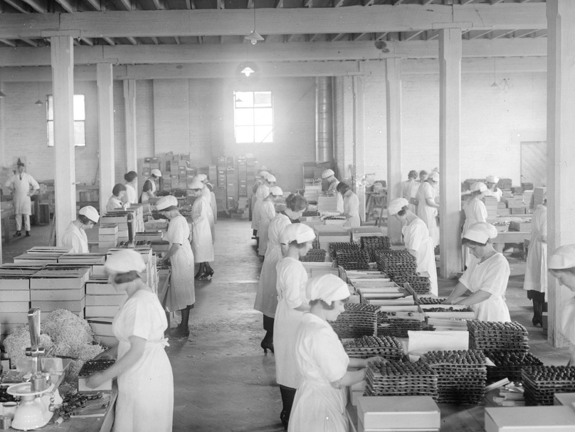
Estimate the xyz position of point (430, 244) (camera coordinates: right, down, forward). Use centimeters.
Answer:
(175, 36, 1048)

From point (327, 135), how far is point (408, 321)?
69.9 feet

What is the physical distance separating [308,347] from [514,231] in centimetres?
1156

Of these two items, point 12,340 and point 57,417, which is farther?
point 12,340

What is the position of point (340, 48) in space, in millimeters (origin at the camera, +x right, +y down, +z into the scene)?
(1201, -3854, 19436)

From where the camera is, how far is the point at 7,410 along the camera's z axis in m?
4.46

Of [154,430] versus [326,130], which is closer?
[154,430]

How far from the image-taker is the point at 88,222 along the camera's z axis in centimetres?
1006

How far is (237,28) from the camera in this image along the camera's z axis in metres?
14.9

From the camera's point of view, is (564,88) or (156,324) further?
(564,88)

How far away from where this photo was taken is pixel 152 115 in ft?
90.6

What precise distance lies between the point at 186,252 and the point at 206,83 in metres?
17.6

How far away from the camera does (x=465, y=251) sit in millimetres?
15011

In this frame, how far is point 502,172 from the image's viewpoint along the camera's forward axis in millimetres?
28396

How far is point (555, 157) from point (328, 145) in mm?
17086

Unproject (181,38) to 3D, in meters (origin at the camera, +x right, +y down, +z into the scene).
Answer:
(-2.53, -4.22, 19.85)

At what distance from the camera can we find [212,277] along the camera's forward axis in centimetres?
1568

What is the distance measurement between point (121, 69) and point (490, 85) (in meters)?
12.2

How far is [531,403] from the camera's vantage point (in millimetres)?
4470

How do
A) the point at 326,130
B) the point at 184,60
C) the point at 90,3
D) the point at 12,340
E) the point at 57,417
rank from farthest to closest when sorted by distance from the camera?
the point at 326,130 → the point at 184,60 → the point at 90,3 → the point at 12,340 → the point at 57,417

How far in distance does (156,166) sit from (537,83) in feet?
42.2

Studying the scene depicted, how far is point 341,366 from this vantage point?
4.55 meters

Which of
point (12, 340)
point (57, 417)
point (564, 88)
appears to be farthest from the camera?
point (564, 88)
